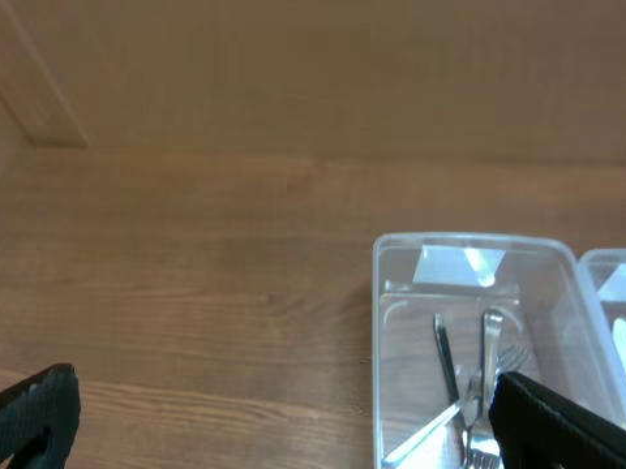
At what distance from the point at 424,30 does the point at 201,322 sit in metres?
0.42

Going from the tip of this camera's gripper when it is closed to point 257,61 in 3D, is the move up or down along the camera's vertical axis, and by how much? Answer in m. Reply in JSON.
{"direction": "up", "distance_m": 0.253}

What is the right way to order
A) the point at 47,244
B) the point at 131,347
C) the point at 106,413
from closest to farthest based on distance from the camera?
the point at 106,413
the point at 131,347
the point at 47,244

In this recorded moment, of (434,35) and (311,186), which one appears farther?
(311,186)

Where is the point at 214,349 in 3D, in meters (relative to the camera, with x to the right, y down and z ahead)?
(-0.108, 0.126, 0.458)

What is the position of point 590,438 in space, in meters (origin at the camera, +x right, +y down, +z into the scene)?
(0.043, 0.032, 0.068)

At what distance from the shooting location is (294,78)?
547mm

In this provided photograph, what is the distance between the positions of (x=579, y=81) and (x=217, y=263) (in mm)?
492

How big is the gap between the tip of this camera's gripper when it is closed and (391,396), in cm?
36.3

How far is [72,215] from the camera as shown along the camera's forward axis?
1.926 ft

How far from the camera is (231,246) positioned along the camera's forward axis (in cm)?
54.4

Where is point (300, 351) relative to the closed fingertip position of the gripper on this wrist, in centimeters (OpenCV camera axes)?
(-0.7, 9.1, 36.0)

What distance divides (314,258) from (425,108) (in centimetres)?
24.8

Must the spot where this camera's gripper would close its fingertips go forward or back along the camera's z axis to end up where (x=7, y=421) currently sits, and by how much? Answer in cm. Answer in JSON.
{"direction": "back", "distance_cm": 2.7}

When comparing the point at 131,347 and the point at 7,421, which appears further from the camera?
the point at 131,347

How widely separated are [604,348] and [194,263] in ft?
1.40

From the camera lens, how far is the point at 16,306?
497 millimetres

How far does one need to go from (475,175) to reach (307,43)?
0.961 feet

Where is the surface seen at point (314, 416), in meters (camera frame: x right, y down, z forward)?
(0.002, 0.178, 0.414)

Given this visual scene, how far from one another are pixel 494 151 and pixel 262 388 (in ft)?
1.48

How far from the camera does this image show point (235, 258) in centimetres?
53.3

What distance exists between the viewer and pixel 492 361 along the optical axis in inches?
17.46

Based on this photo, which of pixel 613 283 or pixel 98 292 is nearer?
pixel 613 283

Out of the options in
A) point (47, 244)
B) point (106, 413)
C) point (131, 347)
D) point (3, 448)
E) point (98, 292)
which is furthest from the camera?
point (47, 244)

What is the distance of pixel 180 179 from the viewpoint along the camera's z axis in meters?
0.62

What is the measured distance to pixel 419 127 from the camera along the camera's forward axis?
59.1 centimetres

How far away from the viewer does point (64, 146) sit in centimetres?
68.0
